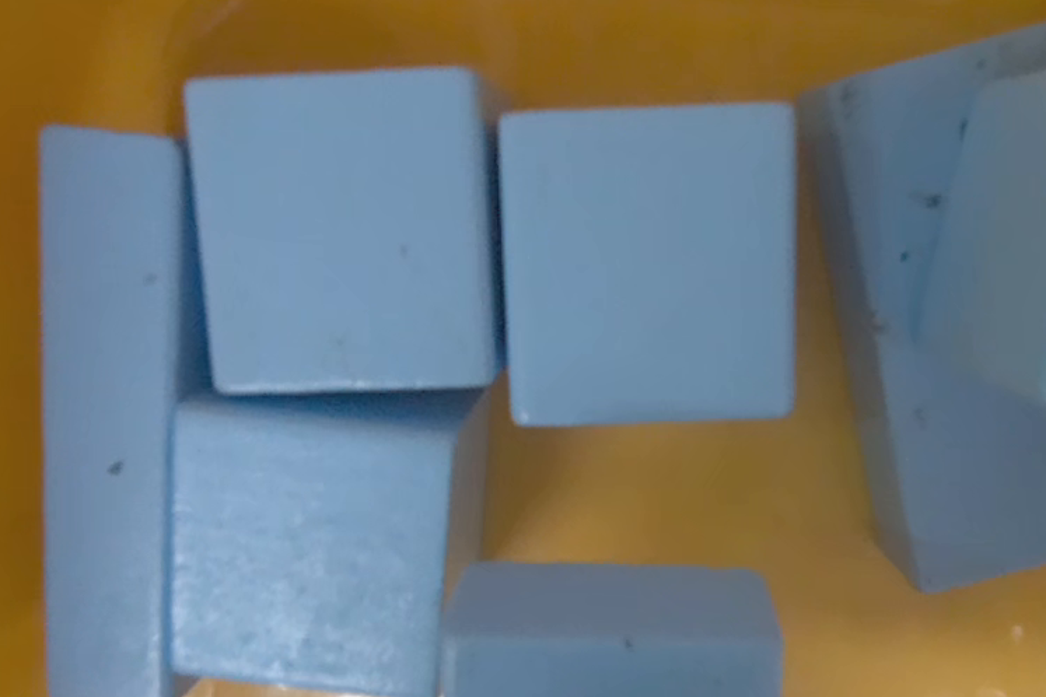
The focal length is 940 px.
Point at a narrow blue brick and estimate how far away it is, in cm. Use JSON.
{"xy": [642, 196], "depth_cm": 9.5}
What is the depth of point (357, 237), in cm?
9.6
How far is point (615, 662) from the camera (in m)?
0.079
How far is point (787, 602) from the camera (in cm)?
13.6
